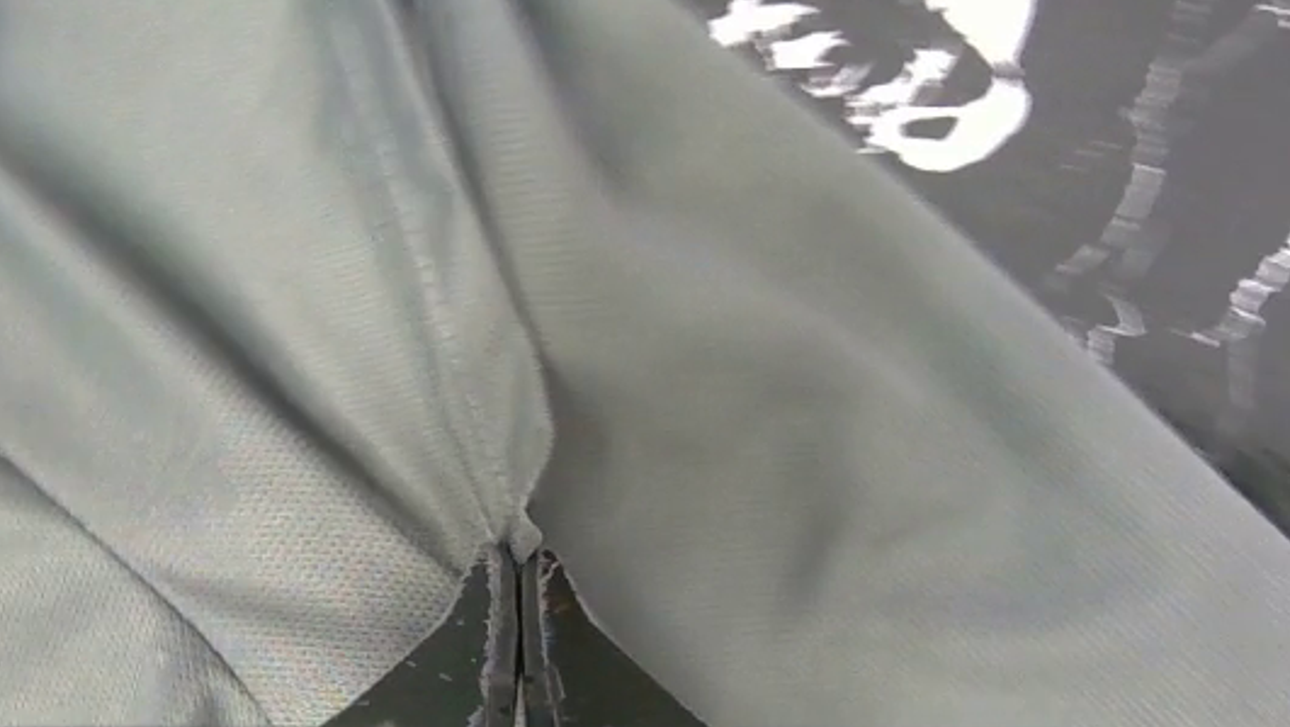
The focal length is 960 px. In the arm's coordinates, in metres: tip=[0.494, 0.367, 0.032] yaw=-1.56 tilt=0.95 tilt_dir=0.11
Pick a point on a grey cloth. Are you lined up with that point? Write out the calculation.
Grey cloth: pixel (302, 244)
Spot straight below the gripper: (525, 569)
Error right in the image ≈ -0.036 m
Error up in the image ≈ 0.054 m
Image right, in the arm's axes = (cos(yaw), sin(yaw)) = (cos(-1.56), sin(-1.56)) = (0.011, -1.000)
Image up, in the arm's axes = (-sin(yaw), cos(yaw)) = (1.000, 0.011)
Move = error right × image right + error up × image up = -0.036 × (0.011, -1.000) + 0.054 × (1.000, 0.011) = (0.054, 0.037) m
New position = tip + move = (0.494, 0.367) + (0.054, 0.037) = (0.548, 0.404) m
Length of the move = √(0.054² + 0.037²) = 0.065 m
Lined up (within 0.02 m)? 0.065 ≥ 0.02, so no
